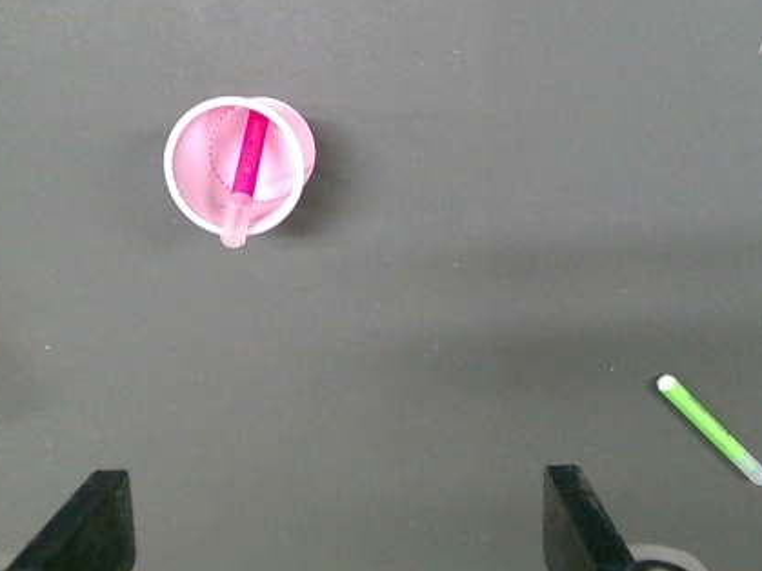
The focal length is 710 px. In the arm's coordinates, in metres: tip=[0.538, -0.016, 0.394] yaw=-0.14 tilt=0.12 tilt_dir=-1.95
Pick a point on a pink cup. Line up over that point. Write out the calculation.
Pink cup: at (204, 144)
Where the gripper would land: (387, 221)
Gap right in the image ≈ -0.132 m
Gap up in the image ≈ 0.065 m
Image right, in the arm's axes = (cos(yaw), sin(yaw)) = (cos(-0.14), sin(-0.14)) = (0.990, -0.140)
Image up, in the arm's axes = (-sin(yaw), cos(yaw)) = (0.140, 0.990)
Move = gap right * image right + gap up * image up = -0.132 * (0.990, -0.140) + 0.065 * (0.140, 0.990) = (-0.122, 0.083) m
New position = tip + move = (0.538, -0.016) + (-0.122, 0.083) = (0.416, 0.067) m
Distance to move = sqrt((-0.122)^2 + 0.083^2) = 0.148 m
Lined up to begin with (within 0.02 m)? 0.148 >= 0.02, so no
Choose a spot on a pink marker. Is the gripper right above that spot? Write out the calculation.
Pink marker: at (237, 222)
Where the gripper would land: (387, 221)
Gap right in the image ≈ -0.092 m
Gap up in the image ≈ 0.020 m
Image right, in the arm's axes = (cos(yaw), sin(yaw)) = (cos(-0.14), sin(-0.14)) = (0.990, -0.140)
Image up, in the arm's axes = (-sin(yaw), cos(yaw)) = (0.140, 0.990)
Move = gap right * image right + gap up * image up = -0.092 * (0.990, -0.140) + 0.020 * (0.140, 0.990) = (-0.088, 0.033) m
New position = tip + move = (0.538, -0.016) + (-0.088, 0.033) = (0.450, 0.017) m
Distance to move = sqrt((-0.088)^2 + 0.033^2) = 0.094 m
Lined up (within 0.02 m)? 0.094 >= 0.02, so no
